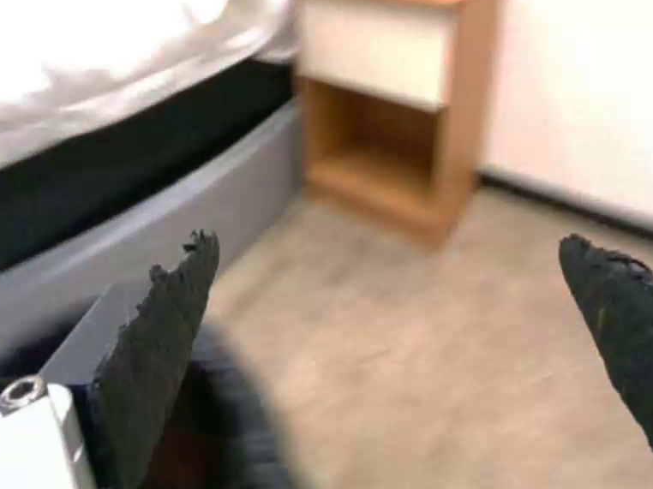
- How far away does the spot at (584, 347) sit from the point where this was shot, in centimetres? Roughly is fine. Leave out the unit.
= 78
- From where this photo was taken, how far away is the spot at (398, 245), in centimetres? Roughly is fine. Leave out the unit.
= 102
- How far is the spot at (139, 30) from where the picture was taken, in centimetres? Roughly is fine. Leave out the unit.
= 70
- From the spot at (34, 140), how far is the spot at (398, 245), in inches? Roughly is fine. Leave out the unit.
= 28
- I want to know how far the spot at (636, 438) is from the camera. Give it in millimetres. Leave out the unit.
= 644
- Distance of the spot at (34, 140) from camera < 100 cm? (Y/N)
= Y
